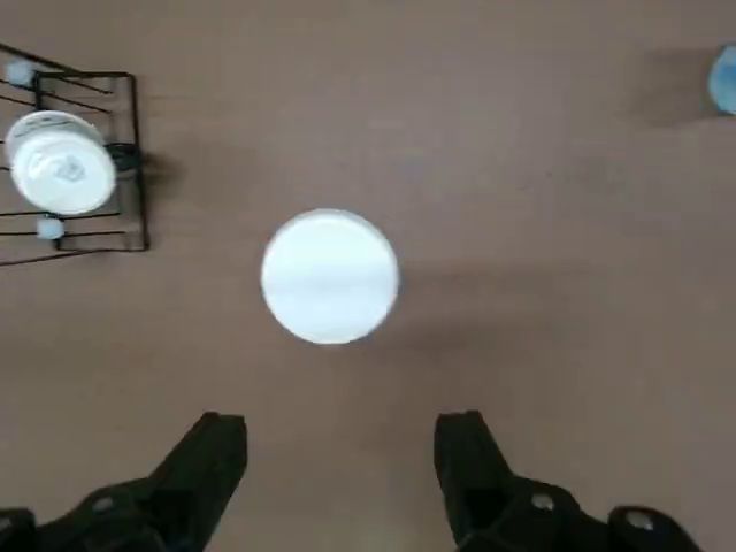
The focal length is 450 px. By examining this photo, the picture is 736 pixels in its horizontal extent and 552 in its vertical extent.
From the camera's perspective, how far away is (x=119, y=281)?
61.9cm

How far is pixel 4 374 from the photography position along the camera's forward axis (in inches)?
25.89

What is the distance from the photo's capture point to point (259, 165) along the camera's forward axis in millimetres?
577

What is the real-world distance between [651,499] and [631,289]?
12.11 inches

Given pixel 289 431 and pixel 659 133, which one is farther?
pixel 289 431

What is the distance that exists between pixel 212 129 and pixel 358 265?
25.9 cm

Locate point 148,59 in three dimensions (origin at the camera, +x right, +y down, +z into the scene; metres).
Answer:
(-0.284, -0.283, 0.563)

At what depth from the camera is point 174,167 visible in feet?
1.921

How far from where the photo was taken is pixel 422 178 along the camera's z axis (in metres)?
0.565

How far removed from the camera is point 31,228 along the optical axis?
610 mm

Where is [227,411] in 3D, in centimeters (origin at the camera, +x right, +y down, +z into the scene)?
(-20.9, 18.8, 64.1)

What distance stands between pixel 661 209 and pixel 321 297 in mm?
442

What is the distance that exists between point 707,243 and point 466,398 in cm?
36.5

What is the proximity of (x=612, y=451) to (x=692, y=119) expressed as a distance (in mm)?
443

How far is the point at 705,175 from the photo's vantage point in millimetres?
542

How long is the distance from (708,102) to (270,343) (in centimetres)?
62.7

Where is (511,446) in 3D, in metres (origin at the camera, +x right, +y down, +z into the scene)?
(0.196, 0.233, 0.622)

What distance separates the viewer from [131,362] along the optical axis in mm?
639

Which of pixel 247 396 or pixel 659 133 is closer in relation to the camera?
pixel 659 133

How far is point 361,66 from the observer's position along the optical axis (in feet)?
1.795
